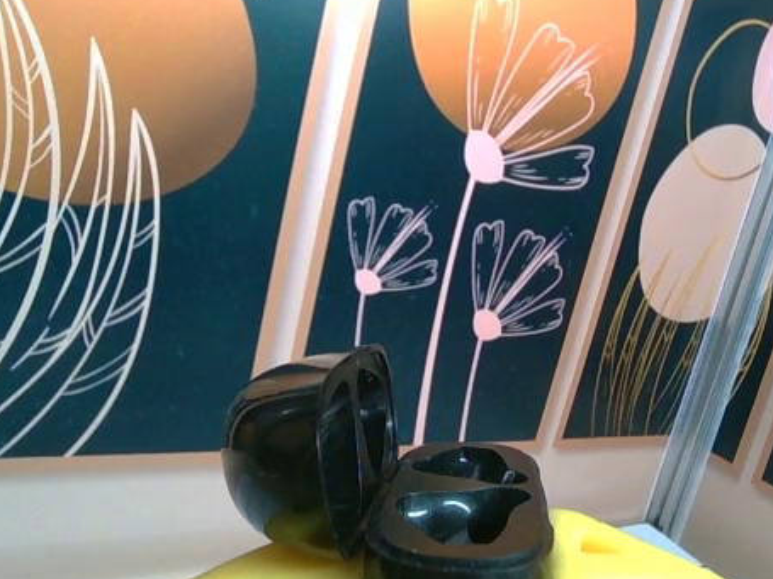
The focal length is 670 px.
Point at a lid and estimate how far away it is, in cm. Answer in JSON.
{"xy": [310, 428], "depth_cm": 7.1}
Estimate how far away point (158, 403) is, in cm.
53.9
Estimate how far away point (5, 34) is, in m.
0.418
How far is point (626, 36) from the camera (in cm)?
68.0
